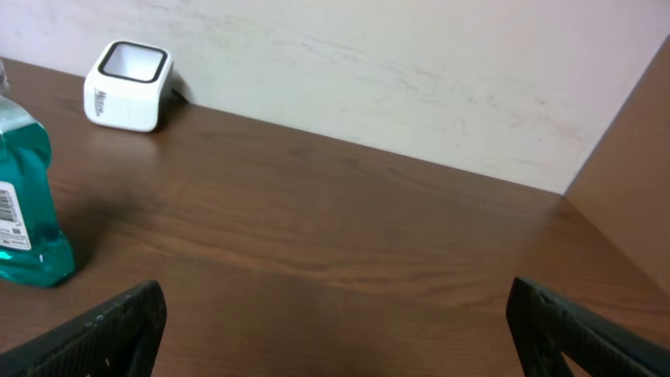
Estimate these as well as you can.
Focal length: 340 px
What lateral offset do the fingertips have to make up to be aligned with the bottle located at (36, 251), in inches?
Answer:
7.8 inches to the left, roughly.
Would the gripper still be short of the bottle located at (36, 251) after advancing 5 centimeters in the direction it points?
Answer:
Yes
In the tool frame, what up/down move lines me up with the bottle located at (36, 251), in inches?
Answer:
You'd move 2.4 inches down.
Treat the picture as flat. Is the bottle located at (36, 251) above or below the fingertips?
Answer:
The bottle located at (36, 251) appears above the fingertips in the picture.
